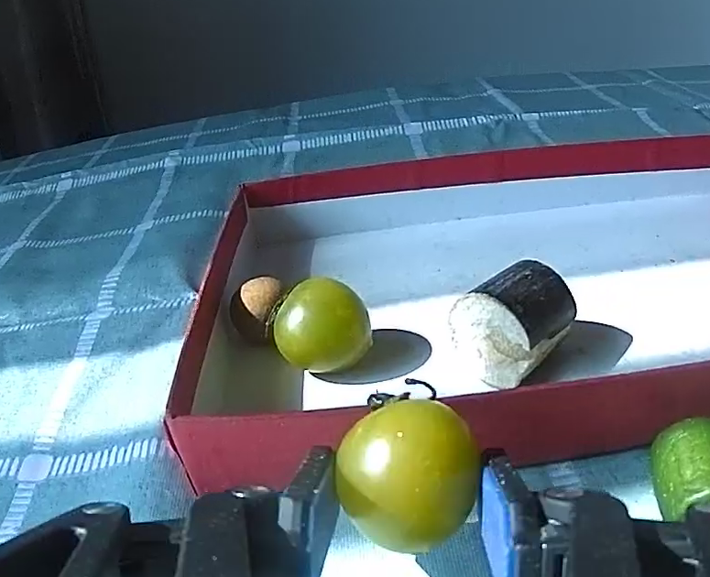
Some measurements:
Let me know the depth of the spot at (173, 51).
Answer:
120.0 centimetres
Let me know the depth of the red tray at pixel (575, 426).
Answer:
18.7 centimetres
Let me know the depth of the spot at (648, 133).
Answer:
44.8 centimetres
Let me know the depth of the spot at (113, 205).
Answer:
44.2 centimetres
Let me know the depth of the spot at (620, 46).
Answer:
104.4 centimetres
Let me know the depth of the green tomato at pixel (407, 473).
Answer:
13.3 centimetres
